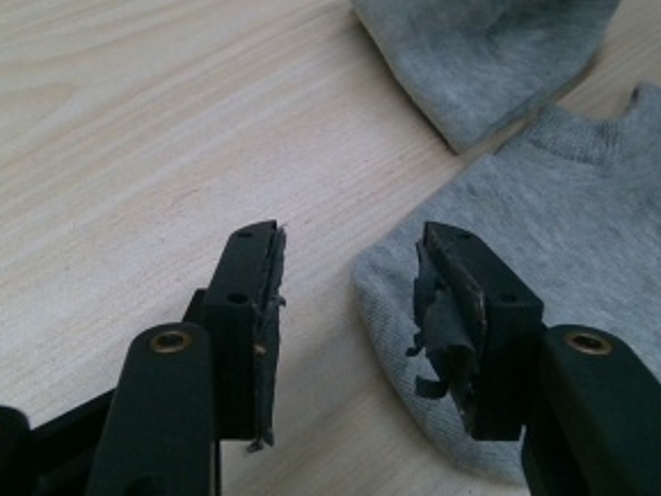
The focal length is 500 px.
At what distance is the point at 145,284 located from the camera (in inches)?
5.06

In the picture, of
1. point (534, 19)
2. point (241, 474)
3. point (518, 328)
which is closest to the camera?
point (518, 328)

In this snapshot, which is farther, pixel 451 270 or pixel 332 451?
pixel 332 451

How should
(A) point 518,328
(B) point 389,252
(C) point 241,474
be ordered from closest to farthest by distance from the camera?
1. (A) point 518,328
2. (C) point 241,474
3. (B) point 389,252

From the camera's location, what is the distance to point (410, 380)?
4.62 inches

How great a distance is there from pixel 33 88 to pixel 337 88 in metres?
0.101

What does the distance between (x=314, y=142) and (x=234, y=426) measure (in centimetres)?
10.4

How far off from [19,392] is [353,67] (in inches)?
5.59

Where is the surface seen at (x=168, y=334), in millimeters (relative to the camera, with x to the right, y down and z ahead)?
(-23, 12, 69)

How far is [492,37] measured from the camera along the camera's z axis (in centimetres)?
17.3

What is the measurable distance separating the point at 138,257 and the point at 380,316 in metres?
0.067

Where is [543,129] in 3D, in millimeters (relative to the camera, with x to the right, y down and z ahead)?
(69, -39, 163)

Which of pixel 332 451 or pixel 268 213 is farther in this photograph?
pixel 268 213

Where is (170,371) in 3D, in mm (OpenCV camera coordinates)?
(-20, 16, 62)

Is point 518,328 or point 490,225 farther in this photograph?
point 490,225

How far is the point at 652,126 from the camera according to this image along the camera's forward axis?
0.541 ft

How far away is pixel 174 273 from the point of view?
13.1cm

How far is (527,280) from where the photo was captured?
0.140m

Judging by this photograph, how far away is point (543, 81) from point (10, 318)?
0.177m

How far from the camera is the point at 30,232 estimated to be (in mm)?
132

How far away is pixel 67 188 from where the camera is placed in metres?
0.140

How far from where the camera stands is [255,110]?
0.529 ft

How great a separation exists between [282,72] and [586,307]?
121mm
